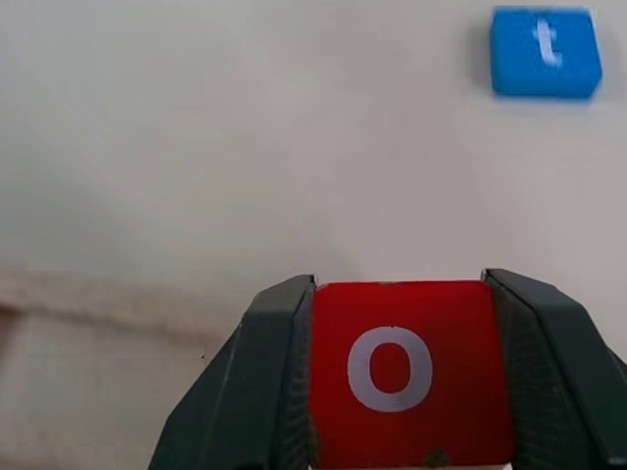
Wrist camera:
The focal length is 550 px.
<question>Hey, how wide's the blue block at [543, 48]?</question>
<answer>Width-wise, the blue block at [543, 48] comes in at 3.3 centimeters.</answer>
